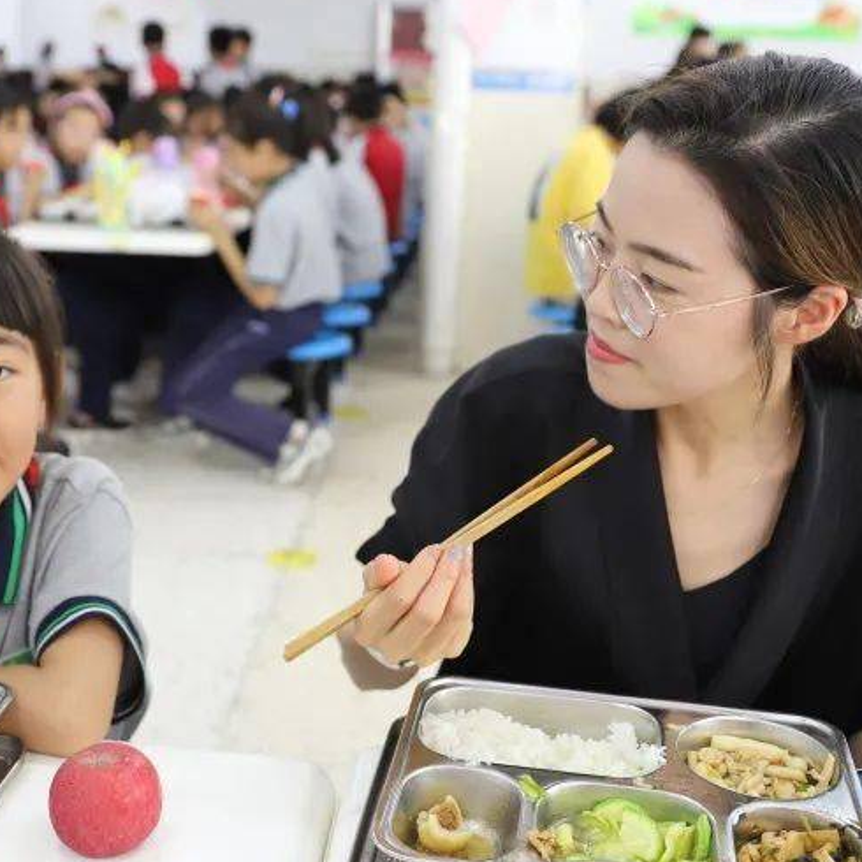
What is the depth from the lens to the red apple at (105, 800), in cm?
102.4
